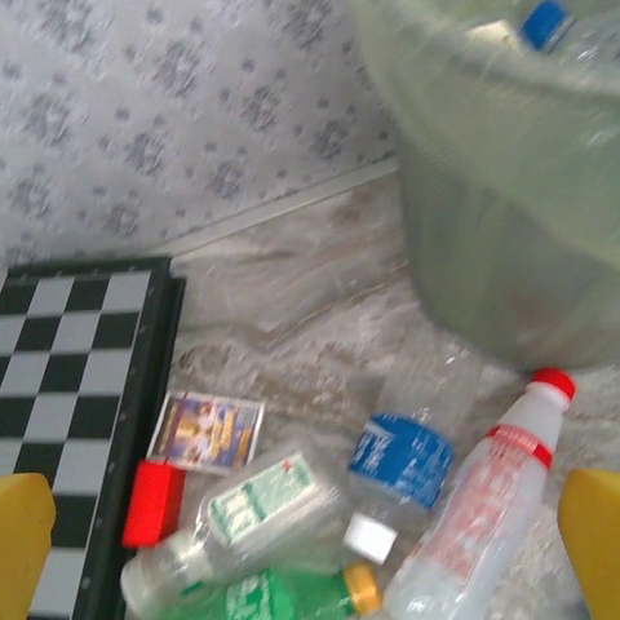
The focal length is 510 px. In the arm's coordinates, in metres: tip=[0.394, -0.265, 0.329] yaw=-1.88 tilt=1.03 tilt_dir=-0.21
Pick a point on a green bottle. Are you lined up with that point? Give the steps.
Green bottle: pixel (277, 593)
Where the gripper would land, going straight down: (375, 597)
Error right in the image ≈ -0.059 m
Error up in the image ≈ 0.003 m
Image right, in the arm's axes = (cos(yaw), sin(yaw)) = (cos(-1.88), sin(-1.88)) = (-0.304, -0.953)
Image up, in the arm's axes = (-sin(yaw), cos(yaw)) = (0.953, -0.304)
Move = error right * image right + error up * image up = -0.059 * (-0.304, -0.953) + 0.003 * (0.953, -0.304) = (0.021, 0.055) m
New position = tip + move = (0.394, -0.265) + (0.021, 0.055) = (0.415, -0.210) m
Length of the move = sqrt(0.021^2 + 0.055^2) = 0.059 m
Lined up (within 0.02 m)? 0.059 >= 0.02, so no
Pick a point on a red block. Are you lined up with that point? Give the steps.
Red block: pixel (158, 483)
Where the gripper would land, going straight down: (375, 597)
Error right in the image ≈ -0.159 m
Error up in the image ≈ 0.079 m
Image right, in the arm's axes = (cos(yaw), sin(yaw)) = (cos(-1.88), sin(-1.88)) = (-0.304, -0.953)
Image up, in the arm's axes = (-sin(yaw), cos(yaw)) = (0.953, -0.304)
Move = error right * image right + error up * image up = -0.159 * (-0.304, -0.953) + 0.079 * (0.953, -0.304) = (0.124, 0.128) m
New position = tip + move = (0.394, -0.265) + (0.124, 0.128) = (0.518, -0.137) m
Length of the move = sqrt(0.124^2 + 0.128^2) = 0.178 m
Lined up (within 0.02 m)? 0.178 >= 0.02, so no
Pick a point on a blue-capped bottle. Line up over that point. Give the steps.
Blue-capped bottle: pixel (618, 35)
Where the gripper would land, going straight down: (375, 597)
Error right in the image ≈ 0.211 m
Error up in the image ≈ 0.346 m
Image right, in the arm's axes = (cos(yaw), sin(yaw)) = (cos(-1.88), sin(-1.88)) = (-0.304, -0.953)
Image up, in the arm's axes = (-sin(yaw), cos(yaw)) = (0.953, -0.304)
Move = error right * image right + error up * image up = 0.211 * (-0.304, -0.953) + 0.346 * (0.953, -0.304) = (0.266, -0.306) m
New position = tip + move = (0.394, -0.265) + (0.266, -0.306) = (0.660, -0.571) m
Length of the move = sqrt(0.266^2 + (-0.306)^2) = 0.405 m
Already lined up (within 0.02 m)? 0.405 >= 0.02, so no
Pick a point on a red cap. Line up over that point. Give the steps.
Red cap: pixel (554, 377)
Where the gripper would land, going straight down: (375, 597)
Error right in the image ≈ 0.141 m
Error up in the image ≈ 0.138 m
Image right, in the arm's axes = (cos(yaw), sin(yaw)) = (cos(-1.88), sin(-1.88)) = (-0.304, -0.953)
Image up, in the arm's axes = (-sin(yaw), cos(yaw)) = (0.953, -0.304)
Move = error right * image right + error up * image up = 0.141 * (-0.304, -0.953) + 0.138 * (0.953, -0.304) = (0.089, -0.176) m
New position = tip + move = (0.394, -0.265) + (0.089, -0.176) = (0.483, -0.441) m
Length of the move = sqrt(0.089^2 + (-0.176)^2) = 0.197 m
Already lined up (within 0.02 m)? 0.197 >= 0.02, so no
